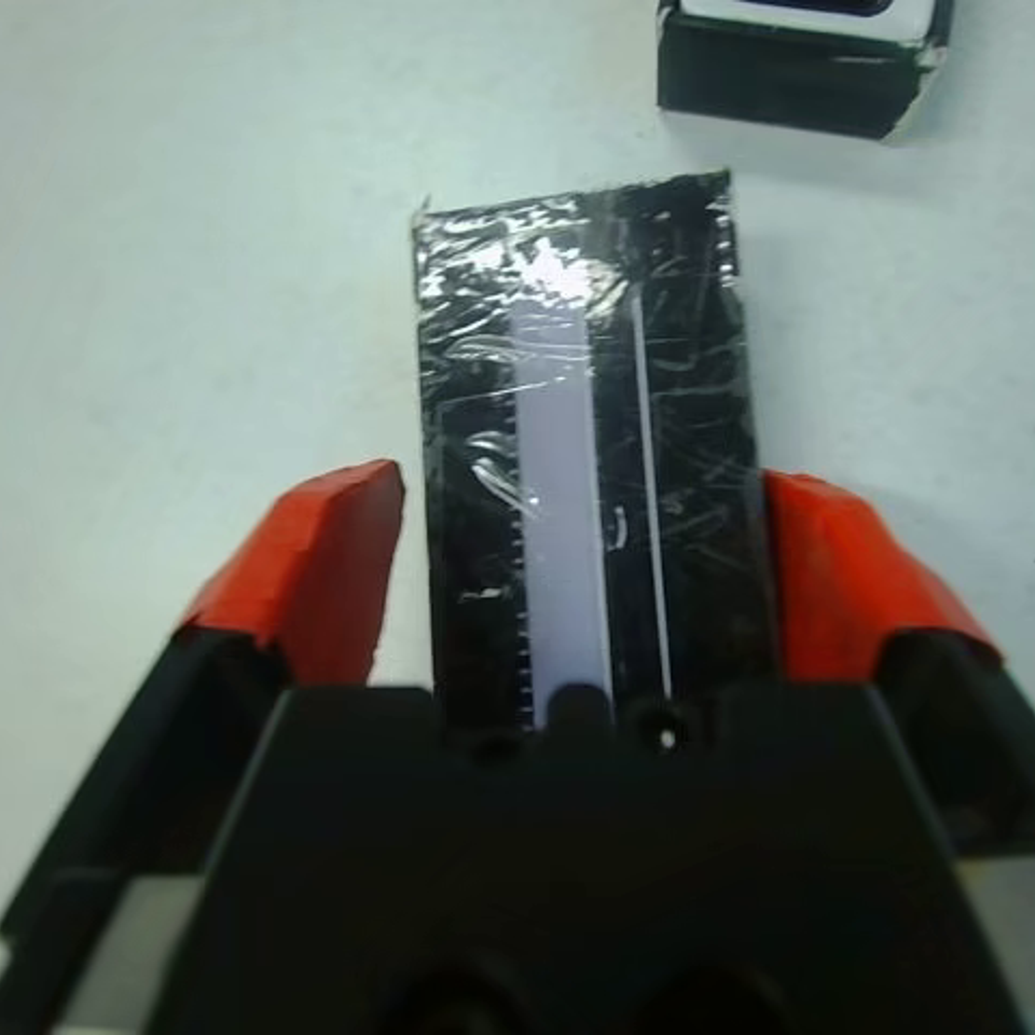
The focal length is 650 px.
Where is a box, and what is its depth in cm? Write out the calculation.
Location: (598, 533)
Edges: (427, 472), (753, 436)
Size in the image = √((753 - 427)² + (472 - 436)²) = 328 px
Physical size ≈ 5.7 cm
Distance from the camera = focal length · physical size / size in the image = 650 · 5.7 / 328 = 11.3 cm
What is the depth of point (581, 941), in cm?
4.3
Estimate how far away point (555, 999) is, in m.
0.04
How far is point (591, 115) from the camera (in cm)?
16.2
